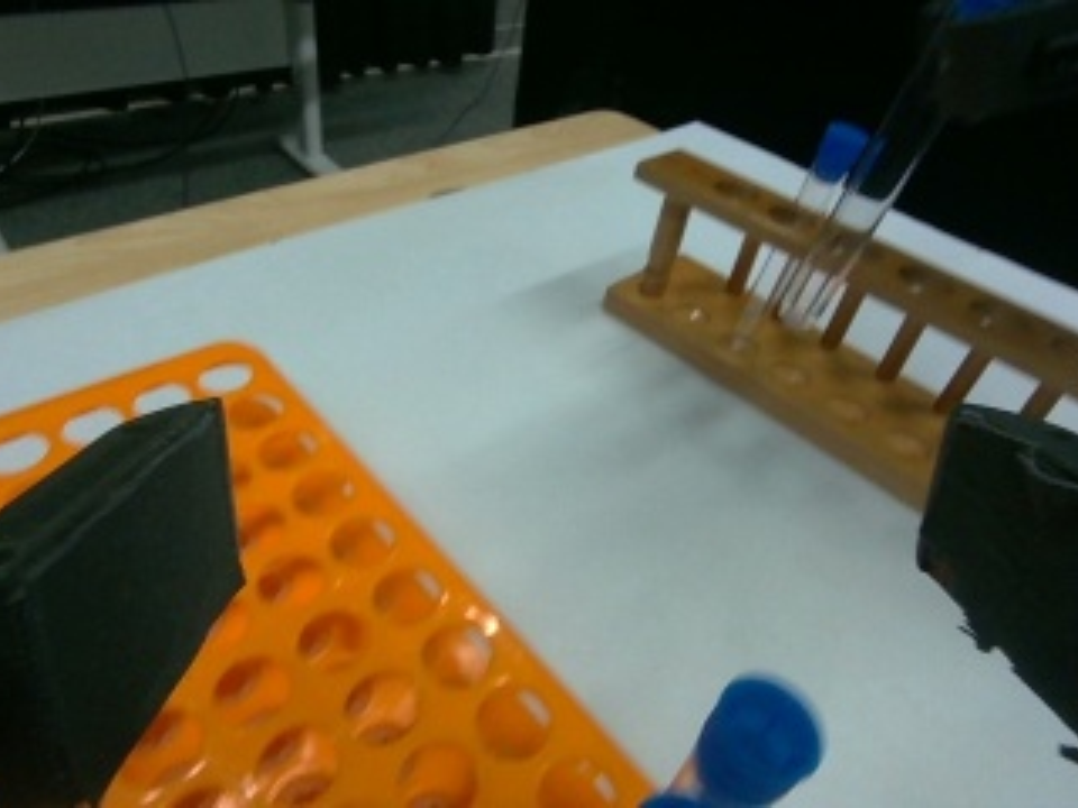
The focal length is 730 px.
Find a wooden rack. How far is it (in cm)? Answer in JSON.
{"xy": [837, 395], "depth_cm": 34.4}
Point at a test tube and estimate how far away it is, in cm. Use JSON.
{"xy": [752, 755], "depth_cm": 10.6}
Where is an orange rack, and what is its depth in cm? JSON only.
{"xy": [368, 695], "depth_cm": 18.0}
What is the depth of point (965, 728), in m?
0.240
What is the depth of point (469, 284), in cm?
40.8
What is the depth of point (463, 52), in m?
2.566
